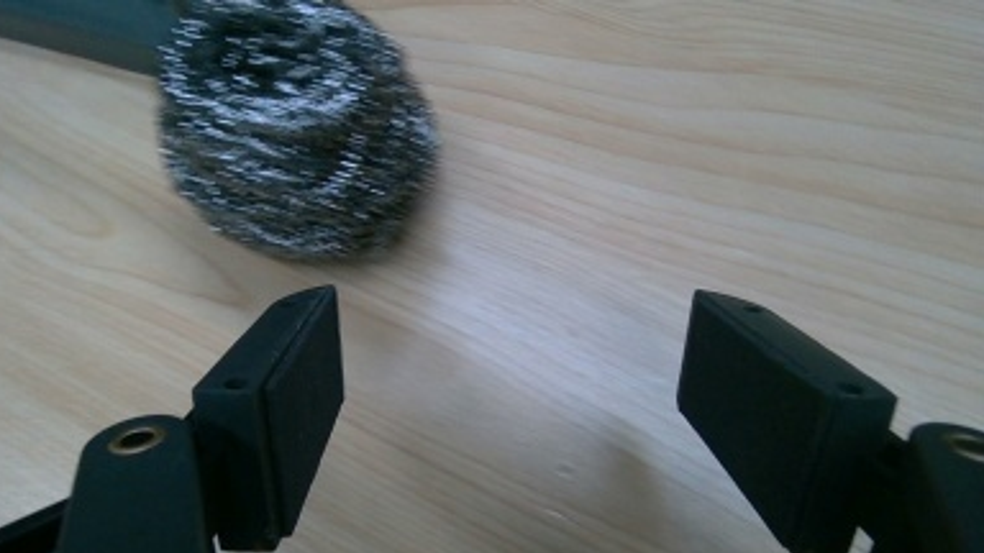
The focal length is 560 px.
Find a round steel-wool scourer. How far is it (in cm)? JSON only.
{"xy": [298, 129], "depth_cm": 10.9}
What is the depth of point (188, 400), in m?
0.129
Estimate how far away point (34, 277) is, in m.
0.146
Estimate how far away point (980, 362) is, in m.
0.125
